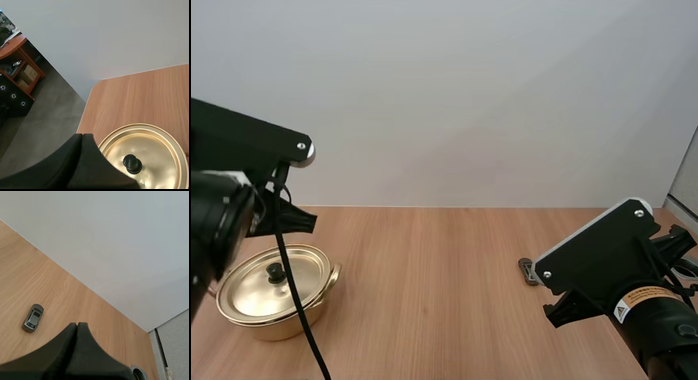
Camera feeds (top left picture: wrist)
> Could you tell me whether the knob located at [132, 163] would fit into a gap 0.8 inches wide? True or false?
False.
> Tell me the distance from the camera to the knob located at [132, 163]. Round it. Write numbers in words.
Ten inches.
